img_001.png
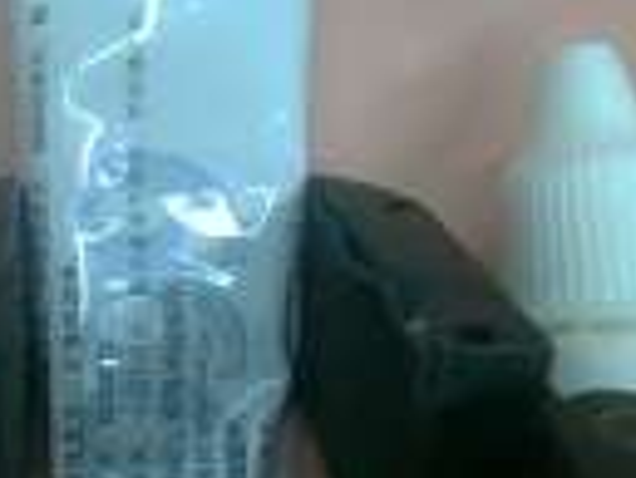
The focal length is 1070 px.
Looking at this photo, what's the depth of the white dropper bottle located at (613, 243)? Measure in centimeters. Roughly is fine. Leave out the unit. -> 9
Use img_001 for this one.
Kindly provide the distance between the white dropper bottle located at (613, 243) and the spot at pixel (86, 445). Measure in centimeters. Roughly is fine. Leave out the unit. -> 5
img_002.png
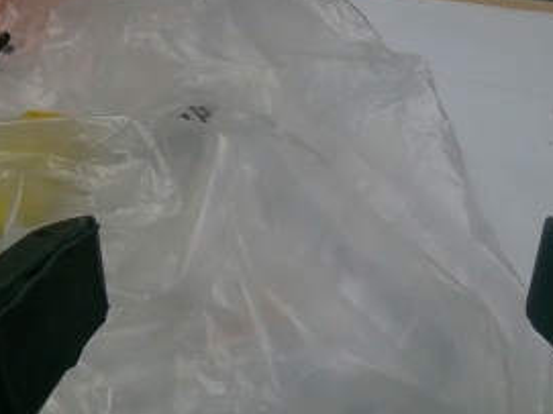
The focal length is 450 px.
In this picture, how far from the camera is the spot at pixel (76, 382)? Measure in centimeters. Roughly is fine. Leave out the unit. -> 15
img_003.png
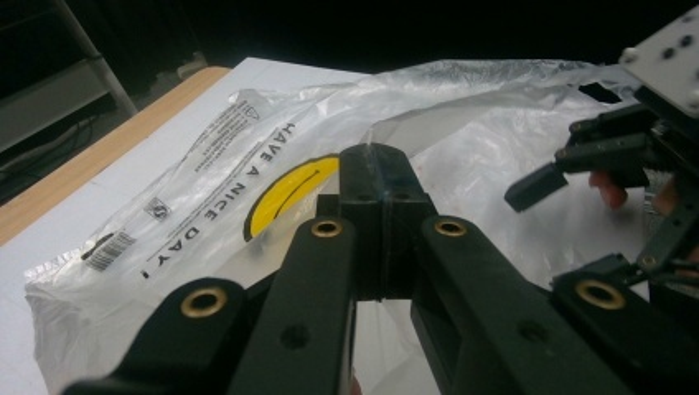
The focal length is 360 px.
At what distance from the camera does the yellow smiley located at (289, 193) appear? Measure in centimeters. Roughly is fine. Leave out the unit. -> 32
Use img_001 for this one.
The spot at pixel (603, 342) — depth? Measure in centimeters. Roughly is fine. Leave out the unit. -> 9
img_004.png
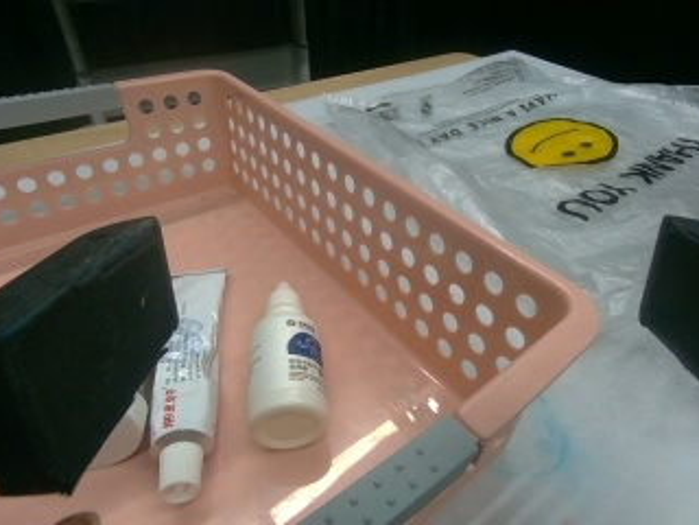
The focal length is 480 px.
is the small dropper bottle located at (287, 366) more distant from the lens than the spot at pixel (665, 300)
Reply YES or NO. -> YES
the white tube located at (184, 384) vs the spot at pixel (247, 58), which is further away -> spot at pixel (247, 58)
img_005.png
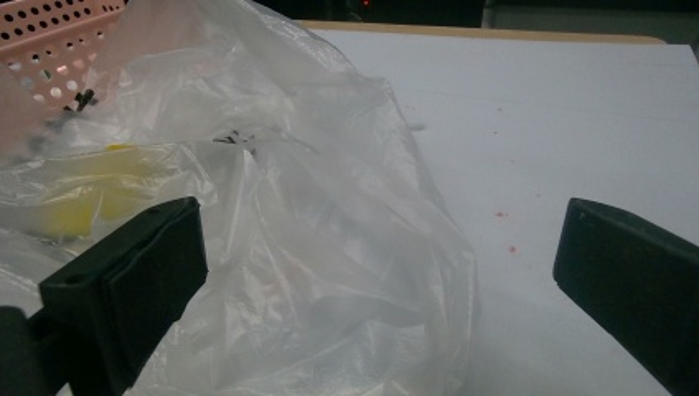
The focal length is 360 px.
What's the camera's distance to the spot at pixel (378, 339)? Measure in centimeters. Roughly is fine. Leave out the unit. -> 15
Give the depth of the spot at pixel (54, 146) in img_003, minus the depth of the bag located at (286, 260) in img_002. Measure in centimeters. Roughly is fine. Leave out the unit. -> 147
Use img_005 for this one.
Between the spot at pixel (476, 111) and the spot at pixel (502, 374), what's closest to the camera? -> spot at pixel (502, 374)
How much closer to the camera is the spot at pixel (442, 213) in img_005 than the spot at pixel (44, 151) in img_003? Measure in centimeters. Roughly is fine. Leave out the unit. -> 142
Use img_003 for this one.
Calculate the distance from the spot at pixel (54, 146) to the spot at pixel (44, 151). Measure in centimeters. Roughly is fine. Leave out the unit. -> 5
